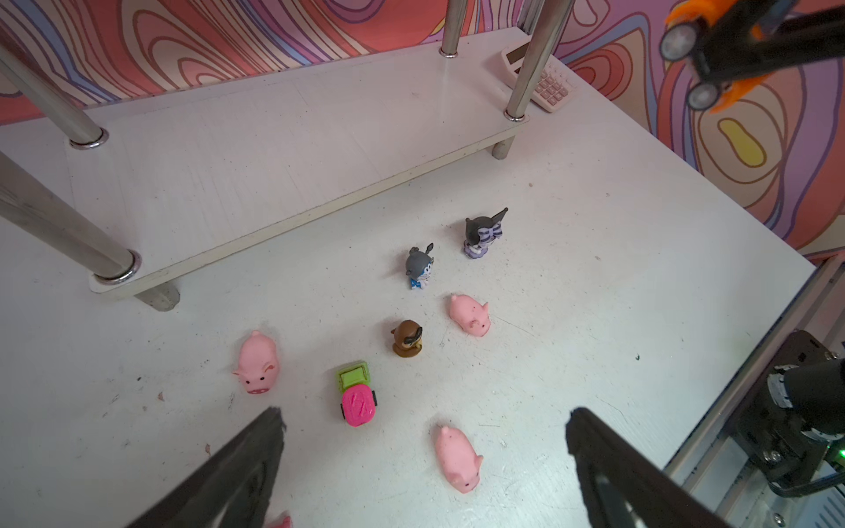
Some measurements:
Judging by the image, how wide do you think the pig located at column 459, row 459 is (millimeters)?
31 mm wide.
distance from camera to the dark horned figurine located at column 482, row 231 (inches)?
Roughly 12.6 in from the viewpoint.
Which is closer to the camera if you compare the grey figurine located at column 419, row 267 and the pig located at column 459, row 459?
The nearer one is the pig.
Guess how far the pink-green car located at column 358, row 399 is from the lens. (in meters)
Estimated at 0.246 m.
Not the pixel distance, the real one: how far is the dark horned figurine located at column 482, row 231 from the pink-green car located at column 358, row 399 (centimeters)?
Just about 19.5 cm.
